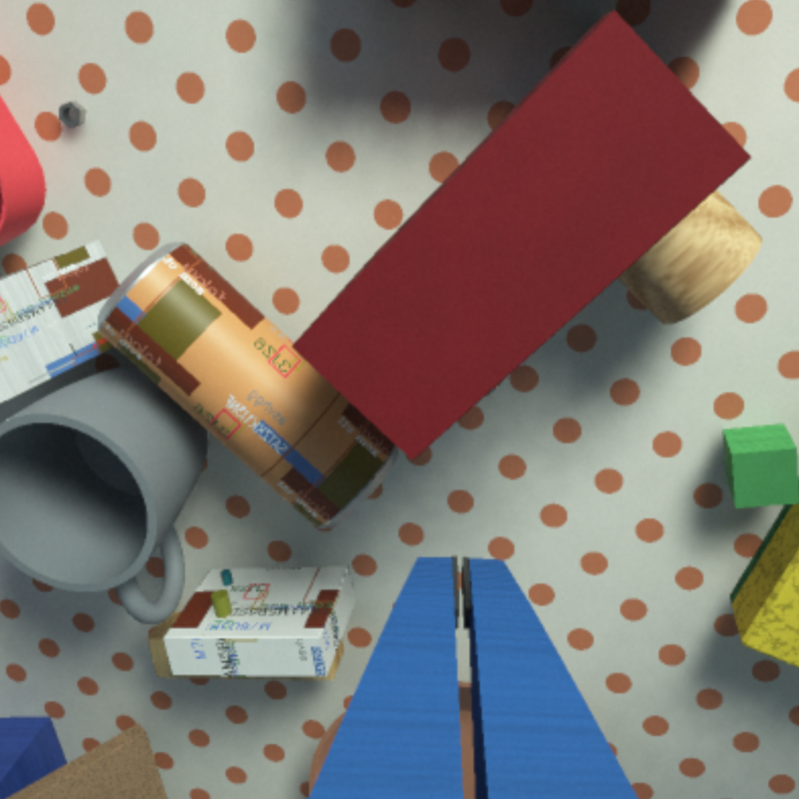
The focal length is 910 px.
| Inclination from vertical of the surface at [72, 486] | 8° |
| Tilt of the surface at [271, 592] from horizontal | 90° |
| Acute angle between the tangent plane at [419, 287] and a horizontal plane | 0° |
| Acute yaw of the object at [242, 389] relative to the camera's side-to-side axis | 43° |
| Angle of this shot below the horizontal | 65° |
